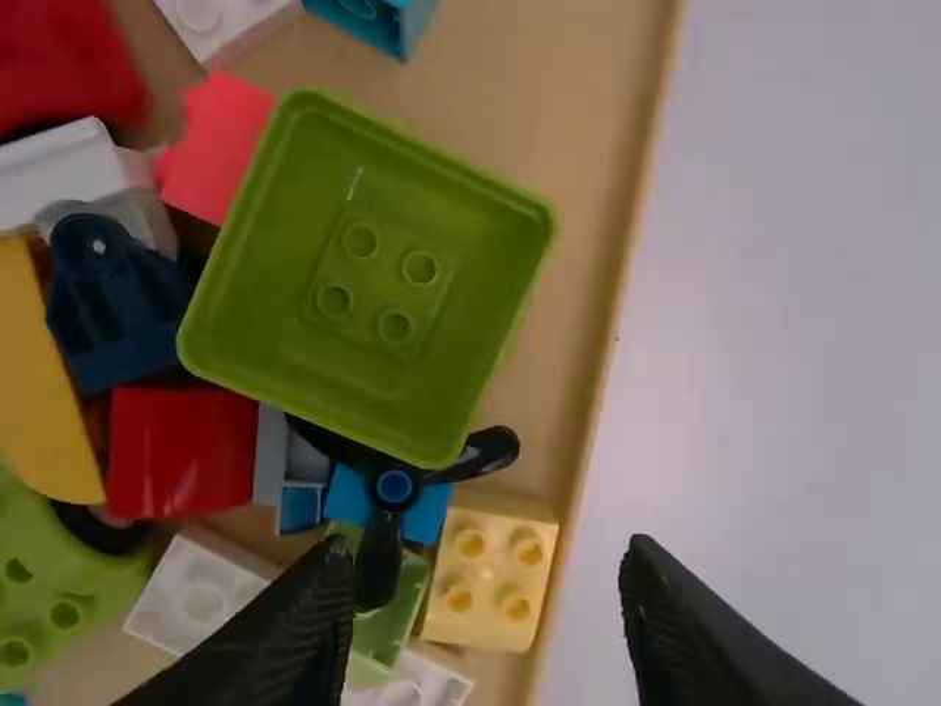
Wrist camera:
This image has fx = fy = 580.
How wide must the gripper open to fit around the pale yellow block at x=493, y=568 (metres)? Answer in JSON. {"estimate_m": 0.033}
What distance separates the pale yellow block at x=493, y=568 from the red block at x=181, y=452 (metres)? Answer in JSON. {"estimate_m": 0.088}
